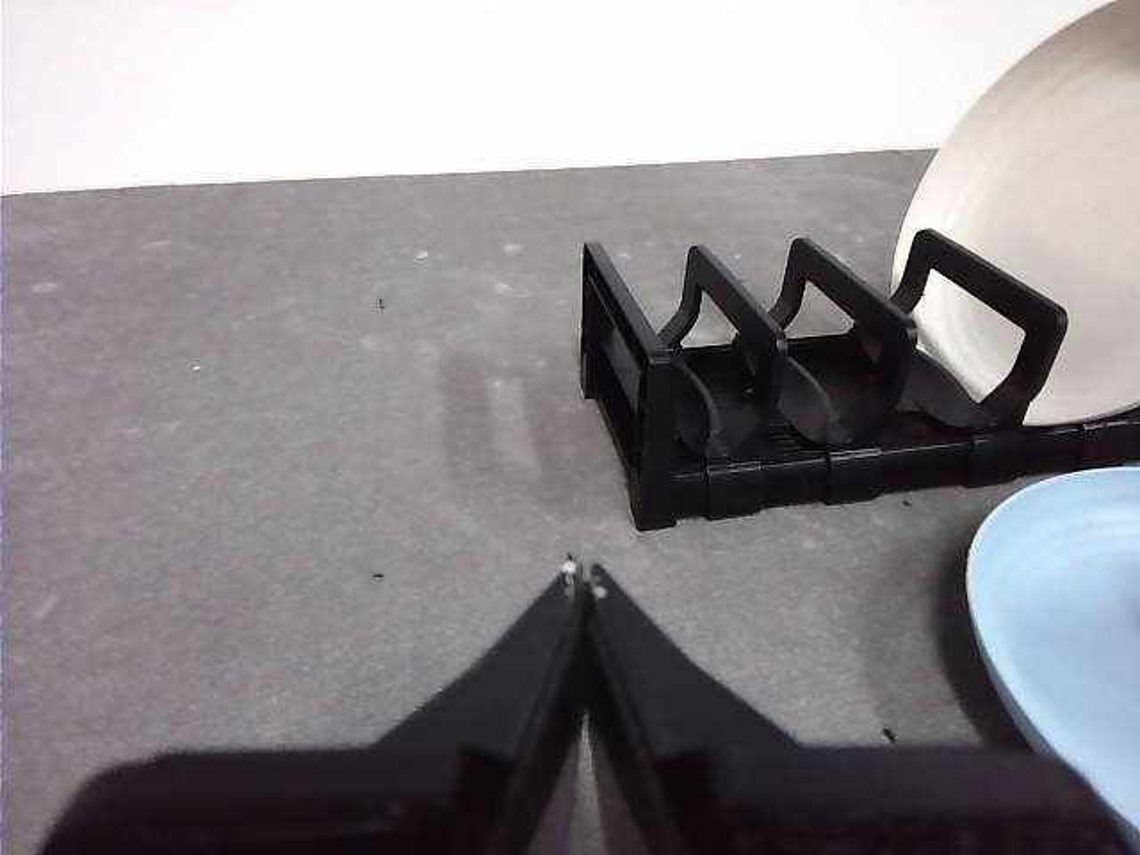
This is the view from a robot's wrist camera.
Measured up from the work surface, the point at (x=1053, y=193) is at 9.6 centimetres.
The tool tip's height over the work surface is 11.7 centimetres.
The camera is 21.2 centimetres above the work surface.
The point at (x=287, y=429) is 0.0 centimetres above the work surface.
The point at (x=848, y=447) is 2.2 centimetres above the work surface.
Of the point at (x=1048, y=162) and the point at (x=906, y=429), the point at (x=1048, y=162) is higher.
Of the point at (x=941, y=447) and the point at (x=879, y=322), the point at (x=941, y=447) is lower.
